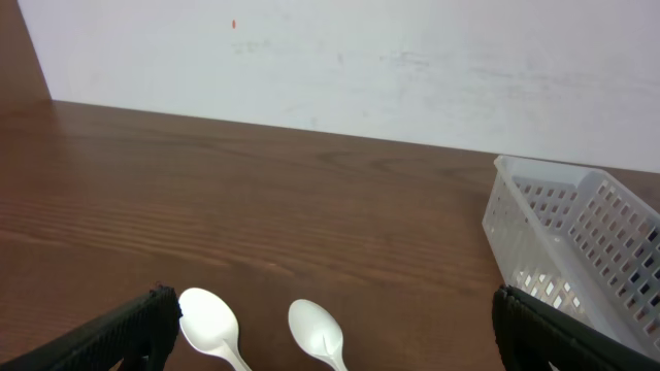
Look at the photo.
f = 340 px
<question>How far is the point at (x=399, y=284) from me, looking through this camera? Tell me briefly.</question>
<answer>Roughly 12.8 inches from the viewpoint.</answer>
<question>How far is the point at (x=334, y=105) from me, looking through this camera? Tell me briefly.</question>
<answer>Roughly 23.4 inches from the viewpoint.</answer>
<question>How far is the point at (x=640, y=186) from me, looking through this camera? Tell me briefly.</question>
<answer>Roughly 22.5 inches from the viewpoint.</answer>
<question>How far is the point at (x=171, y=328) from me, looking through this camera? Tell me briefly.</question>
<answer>Roughly 3.7 inches from the viewpoint.</answer>
